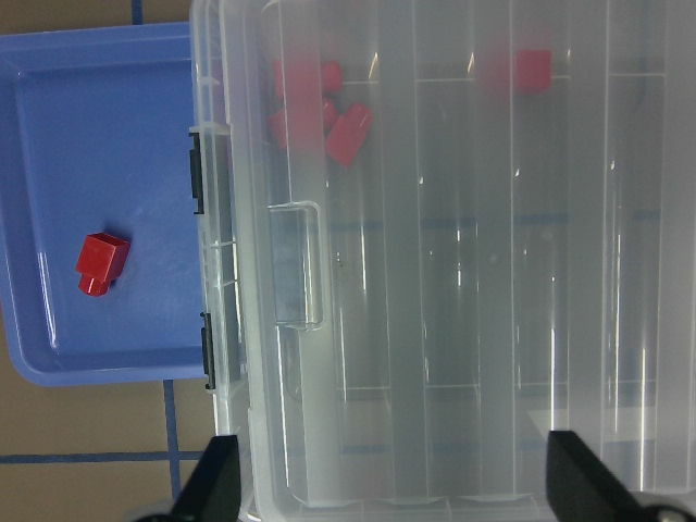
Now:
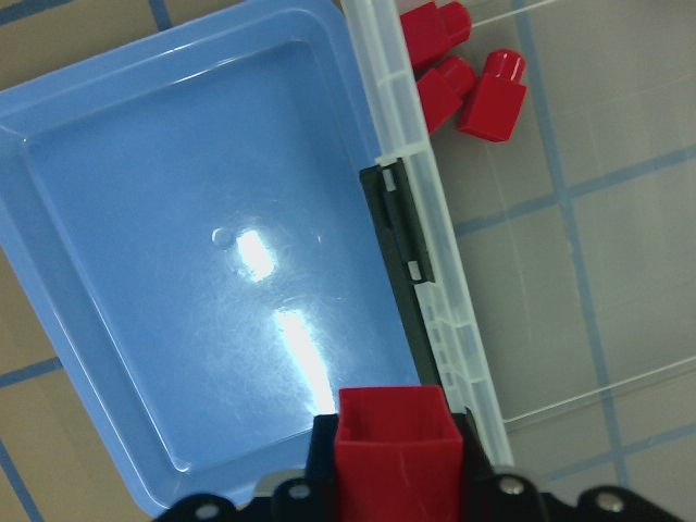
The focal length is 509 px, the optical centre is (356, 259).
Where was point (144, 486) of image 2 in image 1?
[19, 345]
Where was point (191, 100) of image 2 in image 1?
[137, 77]
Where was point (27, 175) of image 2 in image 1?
[12, 96]
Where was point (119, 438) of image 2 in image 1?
[12, 302]
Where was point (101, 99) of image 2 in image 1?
[76, 60]
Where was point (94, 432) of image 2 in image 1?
out of view
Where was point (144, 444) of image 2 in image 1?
[30, 314]
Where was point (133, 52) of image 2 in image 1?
[106, 35]
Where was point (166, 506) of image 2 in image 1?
[30, 365]
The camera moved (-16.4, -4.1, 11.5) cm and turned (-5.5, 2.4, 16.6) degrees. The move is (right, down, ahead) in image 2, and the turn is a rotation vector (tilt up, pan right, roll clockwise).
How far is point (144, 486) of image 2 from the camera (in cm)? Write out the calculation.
In image 1: (19, 345)
Lens distortion: small
Without the rotation = (19, 345) rotated by (5.5, -2.4, -16.6) degrees = (27, 394)
Disparity in x = 27 - 144 = -117 px
Pixels from centre = 27 - 356 = -329 px
Depth = (focal length * move right - pixels from centre * move ahead) / disparity = (509 * (-16.4) - (-329) * 11.5) / (-117) = (-8347.6 - (-3783.5)) / (-117) = -4564.1 / (-117) = 39.0 cm
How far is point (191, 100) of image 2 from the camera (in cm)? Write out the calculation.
In image 1: (137, 77)
Lens distortion: small
Without the rotation = (137, 77) rotated by (5.5, -2.4, -16.6) degrees = (51, 95)
Disparity in x = 51 - 191 = -140 px
Pixels from centre = 51 - 356 = -305 px
Depth = (focal length * move right - pixels from centre * move ahead) / disparity = (509 * (-16.4) - (-305) * 11.5) / (-140) = (-8347.6 - (-3507.5)) / (-140) = -4840.1 / (-140) = 34.6 cm
